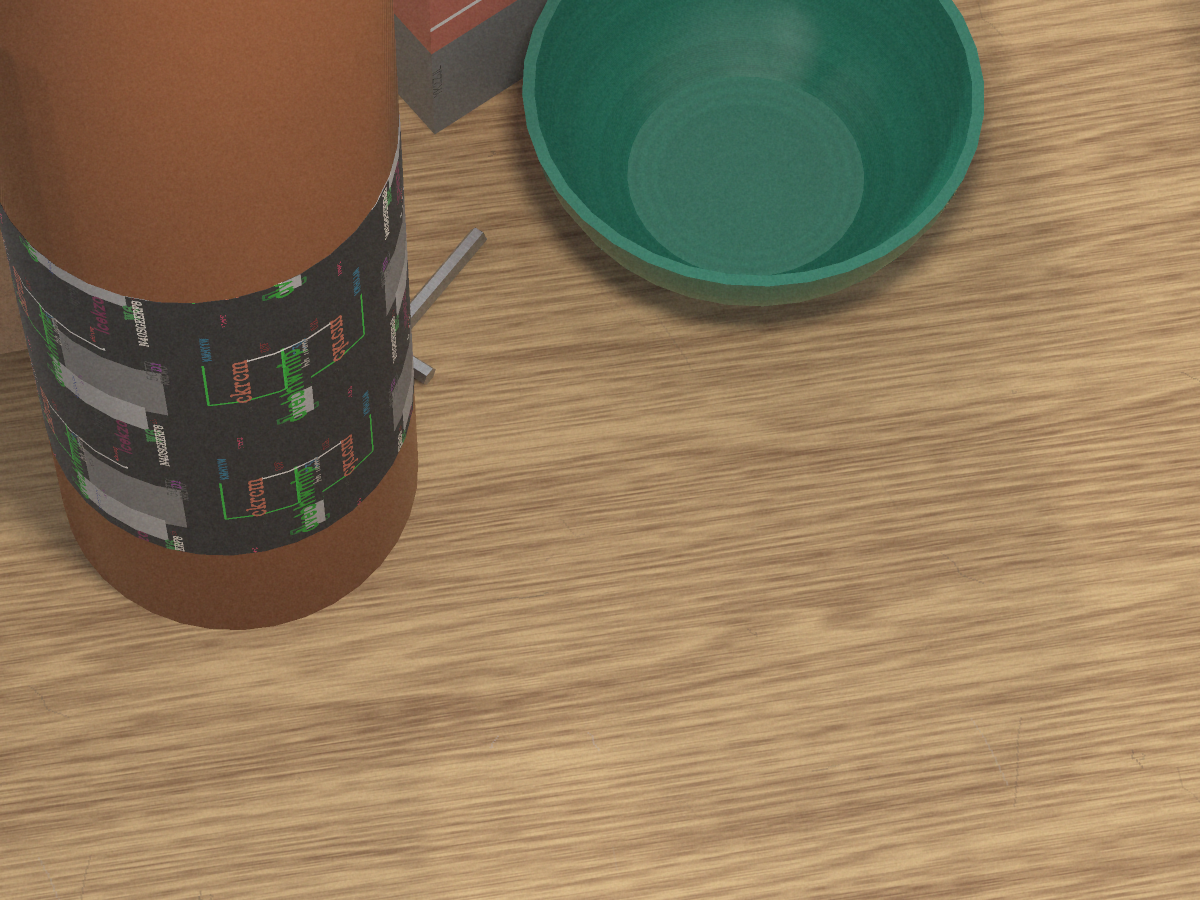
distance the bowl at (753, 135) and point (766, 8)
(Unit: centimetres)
Approximately 3.3 centimetres.
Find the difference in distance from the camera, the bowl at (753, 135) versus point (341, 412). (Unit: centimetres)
Approximately 13.7 centimetres.
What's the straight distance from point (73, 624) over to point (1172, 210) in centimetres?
Approximately 30.0 centimetres.
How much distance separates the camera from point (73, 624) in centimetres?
Approximately 94.7 centimetres.
